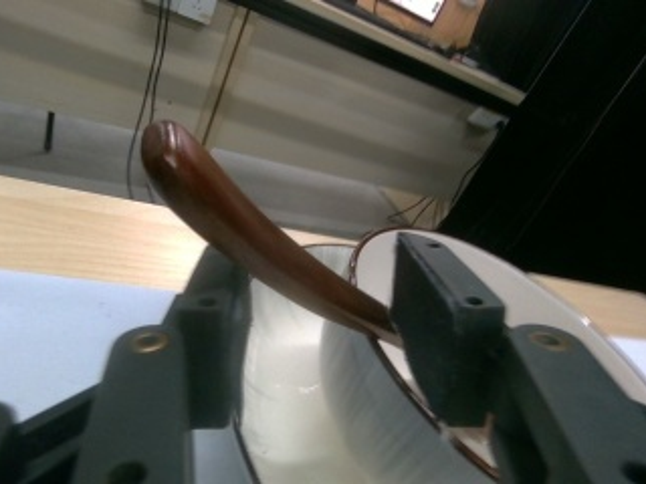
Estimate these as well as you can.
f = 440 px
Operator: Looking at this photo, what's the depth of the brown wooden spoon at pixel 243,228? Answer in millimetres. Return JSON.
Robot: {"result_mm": 71}
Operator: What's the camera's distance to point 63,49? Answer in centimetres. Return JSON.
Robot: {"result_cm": 98.5}
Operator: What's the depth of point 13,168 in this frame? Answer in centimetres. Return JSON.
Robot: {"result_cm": 118.7}
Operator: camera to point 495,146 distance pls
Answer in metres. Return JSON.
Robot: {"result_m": 1.331}
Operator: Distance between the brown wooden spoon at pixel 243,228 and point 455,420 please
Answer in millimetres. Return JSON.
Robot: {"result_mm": 53}
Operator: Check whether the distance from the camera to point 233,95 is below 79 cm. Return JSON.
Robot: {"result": false}
